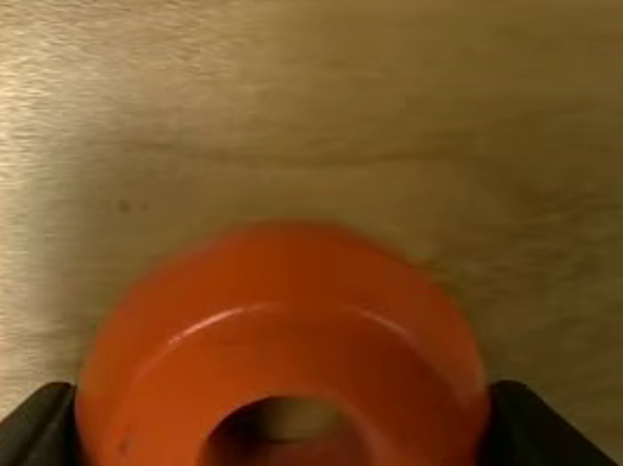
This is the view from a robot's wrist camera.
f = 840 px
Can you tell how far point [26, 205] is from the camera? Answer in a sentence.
Point [26, 205] is at a depth of 3.7 inches.
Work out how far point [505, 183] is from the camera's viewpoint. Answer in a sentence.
From the viewpoint of this photo, point [505, 183] is 3.8 inches away.
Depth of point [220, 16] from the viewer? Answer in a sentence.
Point [220, 16] appears at a camera distance of 3.4 inches.
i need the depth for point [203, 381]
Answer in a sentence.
The camera sees point [203, 381] at a depth of 3.3 inches.
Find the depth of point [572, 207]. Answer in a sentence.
The camera sees point [572, 207] at a depth of 3.8 inches.
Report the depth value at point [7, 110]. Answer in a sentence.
The camera sees point [7, 110] at a depth of 3.5 inches.
